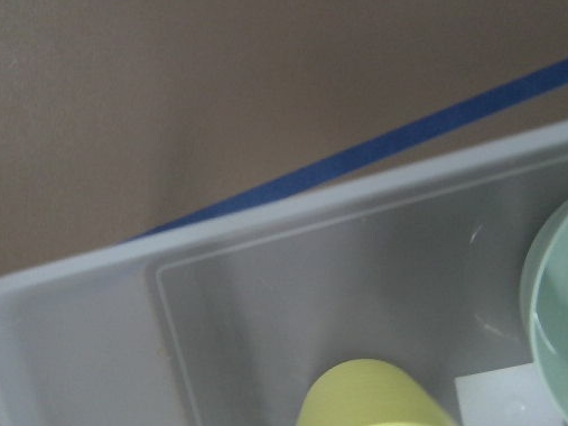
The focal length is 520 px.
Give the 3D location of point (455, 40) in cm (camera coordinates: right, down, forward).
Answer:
(7.4, -7.5, 22.5)

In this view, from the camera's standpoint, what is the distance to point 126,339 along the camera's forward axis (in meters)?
0.245

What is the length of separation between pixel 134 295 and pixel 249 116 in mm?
98

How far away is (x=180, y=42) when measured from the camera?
236 millimetres

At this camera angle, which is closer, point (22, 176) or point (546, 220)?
point (546, 220)

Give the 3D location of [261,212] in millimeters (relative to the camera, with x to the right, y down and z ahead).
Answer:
(-6, 0, 135)

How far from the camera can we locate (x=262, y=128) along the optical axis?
23.5 centimetres

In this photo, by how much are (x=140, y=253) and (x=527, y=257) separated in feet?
0.539

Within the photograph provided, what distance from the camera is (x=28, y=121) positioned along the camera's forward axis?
0.244m

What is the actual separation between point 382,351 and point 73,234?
0.153 metres

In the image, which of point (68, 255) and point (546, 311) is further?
point (68, 255)

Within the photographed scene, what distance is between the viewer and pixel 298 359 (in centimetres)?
23.9

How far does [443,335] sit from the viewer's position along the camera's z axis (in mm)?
232

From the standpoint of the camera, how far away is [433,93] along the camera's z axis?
227mm

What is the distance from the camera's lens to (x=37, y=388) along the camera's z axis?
0.822ft

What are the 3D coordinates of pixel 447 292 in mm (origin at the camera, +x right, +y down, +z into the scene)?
(74, 36, 231)

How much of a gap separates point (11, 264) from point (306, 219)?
0.460 feet

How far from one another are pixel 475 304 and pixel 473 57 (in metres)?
0.109

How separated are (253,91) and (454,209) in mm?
103

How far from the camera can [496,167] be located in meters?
0.225
